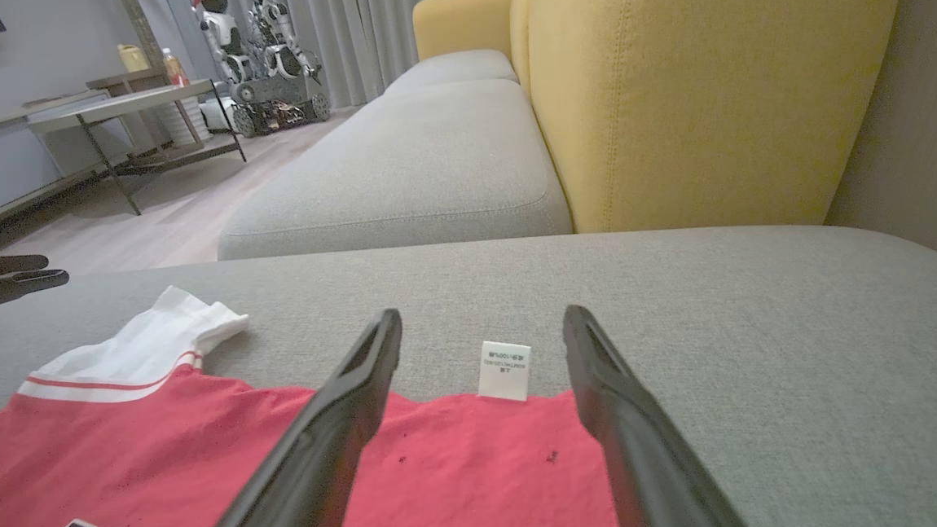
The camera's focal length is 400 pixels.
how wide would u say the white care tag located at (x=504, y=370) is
That'd be about 1.1 inches.

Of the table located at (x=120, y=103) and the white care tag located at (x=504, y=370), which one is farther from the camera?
The table, it's more distant.

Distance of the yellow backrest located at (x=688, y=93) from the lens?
Its depth is about 16.4 inches.

